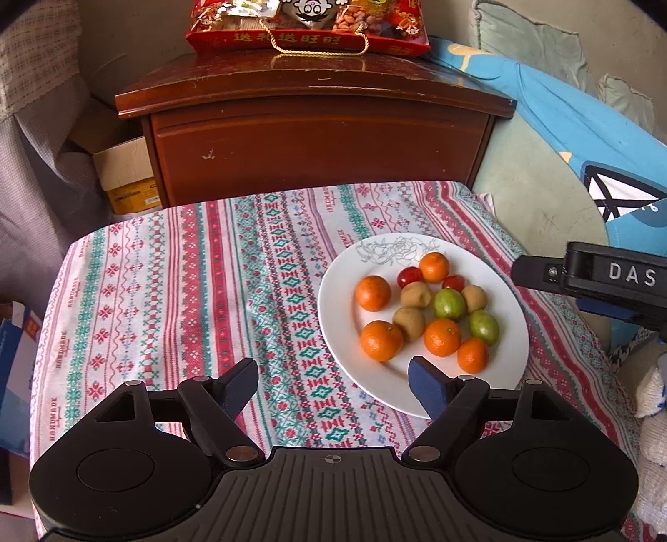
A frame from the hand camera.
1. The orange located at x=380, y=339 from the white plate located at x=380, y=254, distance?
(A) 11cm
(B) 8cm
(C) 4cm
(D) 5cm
(A) 11cm
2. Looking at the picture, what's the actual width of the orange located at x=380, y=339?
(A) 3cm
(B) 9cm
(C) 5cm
(A) 3cm
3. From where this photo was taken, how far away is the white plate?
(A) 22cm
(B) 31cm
(B) 31cm
